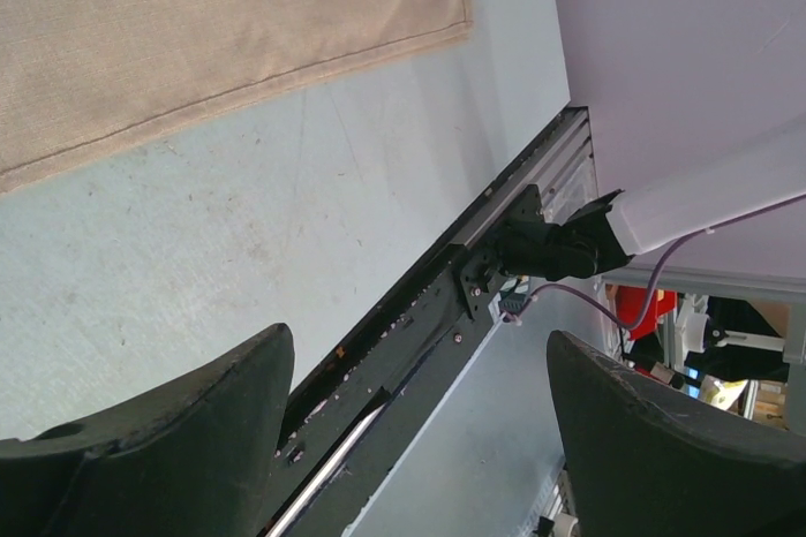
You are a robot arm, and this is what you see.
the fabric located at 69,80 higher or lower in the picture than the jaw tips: Higher.
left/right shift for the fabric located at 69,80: Left 6.8 in.
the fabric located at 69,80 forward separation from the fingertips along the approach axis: 5.8 in.
